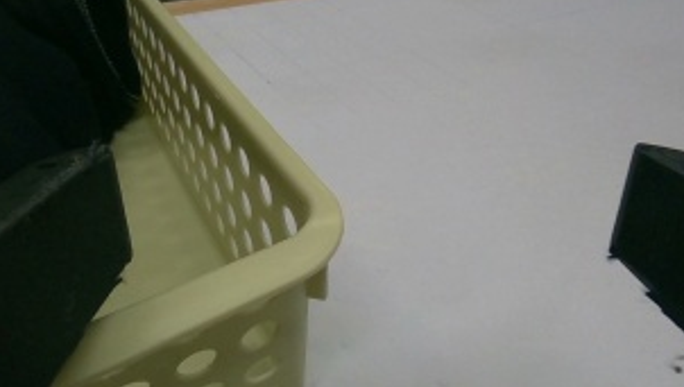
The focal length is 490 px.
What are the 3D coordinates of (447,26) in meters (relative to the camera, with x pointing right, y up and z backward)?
(0.096, 0.153, -0.447)

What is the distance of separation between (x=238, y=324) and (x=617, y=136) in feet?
0.938

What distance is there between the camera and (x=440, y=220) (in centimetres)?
23.5

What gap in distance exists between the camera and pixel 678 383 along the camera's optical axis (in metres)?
0.175

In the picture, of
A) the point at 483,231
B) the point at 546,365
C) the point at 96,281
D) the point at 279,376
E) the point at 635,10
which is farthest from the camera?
the point at 635,10

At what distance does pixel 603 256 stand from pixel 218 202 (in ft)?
0.564

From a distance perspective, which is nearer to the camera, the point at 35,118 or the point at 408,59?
the point at 35,118

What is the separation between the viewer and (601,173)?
0.276m

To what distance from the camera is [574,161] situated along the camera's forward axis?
28.3 centimetres

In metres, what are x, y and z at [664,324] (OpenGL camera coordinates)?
(0.130, -0.053, -0.195)

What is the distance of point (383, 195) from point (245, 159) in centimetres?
11.4

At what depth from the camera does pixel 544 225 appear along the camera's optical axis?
23.8 centimetres

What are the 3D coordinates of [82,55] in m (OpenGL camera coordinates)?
(-0.125, 0.067, -0.238)

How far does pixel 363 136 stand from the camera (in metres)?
0.289

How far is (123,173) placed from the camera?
0.805 ft

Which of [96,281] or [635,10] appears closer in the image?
[96,281]

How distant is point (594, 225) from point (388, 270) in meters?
0.111

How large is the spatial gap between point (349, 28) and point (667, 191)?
0.379 m

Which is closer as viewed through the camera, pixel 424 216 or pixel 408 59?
pixel 424 216

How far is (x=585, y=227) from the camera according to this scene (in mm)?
238

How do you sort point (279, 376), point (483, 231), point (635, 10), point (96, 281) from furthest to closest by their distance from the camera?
point (635, 10)
point (483, 231)
point (279, 376)
point (96, 281)

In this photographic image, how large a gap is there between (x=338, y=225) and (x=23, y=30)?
19.0cm

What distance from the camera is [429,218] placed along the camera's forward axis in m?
0.236
